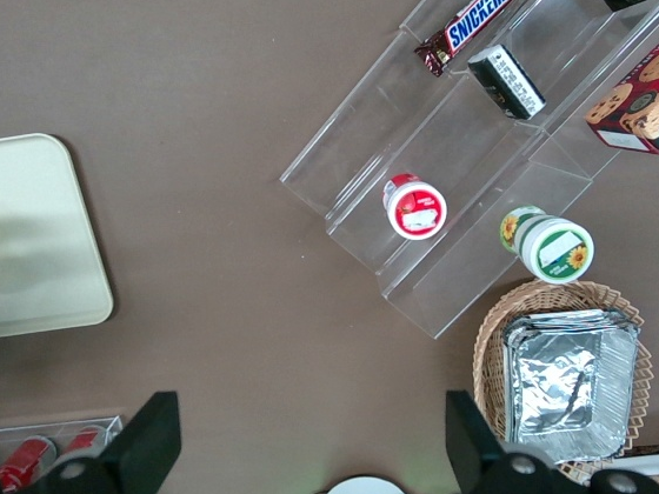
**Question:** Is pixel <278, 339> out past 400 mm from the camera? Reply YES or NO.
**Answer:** YES

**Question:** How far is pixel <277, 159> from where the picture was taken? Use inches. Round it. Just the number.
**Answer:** 23

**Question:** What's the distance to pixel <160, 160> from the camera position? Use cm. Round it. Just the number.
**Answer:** 59

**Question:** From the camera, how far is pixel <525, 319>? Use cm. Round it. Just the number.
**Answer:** 61

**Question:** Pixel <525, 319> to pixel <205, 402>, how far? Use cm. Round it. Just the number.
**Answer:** 46

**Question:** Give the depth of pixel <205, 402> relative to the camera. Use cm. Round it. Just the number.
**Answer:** 69

